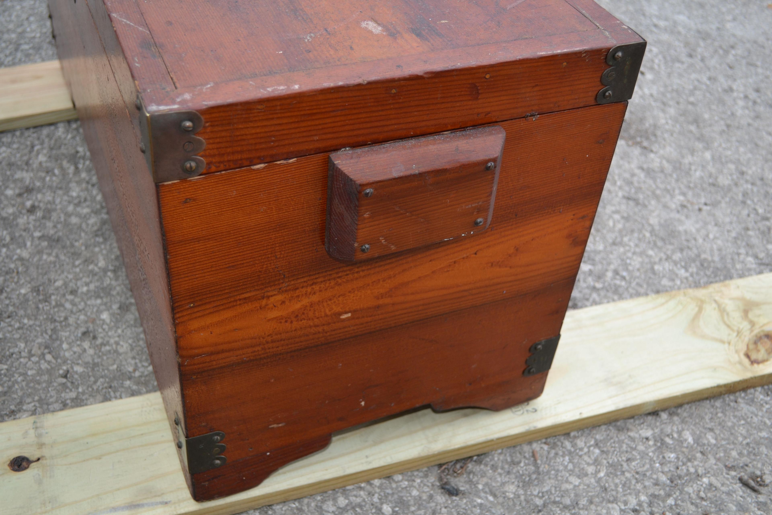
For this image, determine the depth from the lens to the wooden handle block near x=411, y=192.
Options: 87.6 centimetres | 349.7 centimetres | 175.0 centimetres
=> 87.6 centimetres
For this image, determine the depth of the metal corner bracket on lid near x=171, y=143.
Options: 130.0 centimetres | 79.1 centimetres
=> 79.1 centimetres
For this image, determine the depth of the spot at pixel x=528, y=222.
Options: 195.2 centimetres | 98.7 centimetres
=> 98.7 centimetres
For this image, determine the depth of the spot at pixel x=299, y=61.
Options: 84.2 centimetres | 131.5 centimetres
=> 84.2 centimetres
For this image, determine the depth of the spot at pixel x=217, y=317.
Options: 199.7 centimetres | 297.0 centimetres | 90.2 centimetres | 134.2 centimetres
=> 90.2 centimetres
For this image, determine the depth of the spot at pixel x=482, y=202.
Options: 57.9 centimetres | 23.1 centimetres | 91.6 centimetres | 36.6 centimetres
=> 91.6 centimetres
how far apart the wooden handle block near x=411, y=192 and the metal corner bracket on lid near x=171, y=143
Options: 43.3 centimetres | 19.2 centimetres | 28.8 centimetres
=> 19.2 centimetres
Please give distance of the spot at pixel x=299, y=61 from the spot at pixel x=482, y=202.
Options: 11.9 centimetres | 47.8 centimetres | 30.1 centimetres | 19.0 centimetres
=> 19.0 centimetres
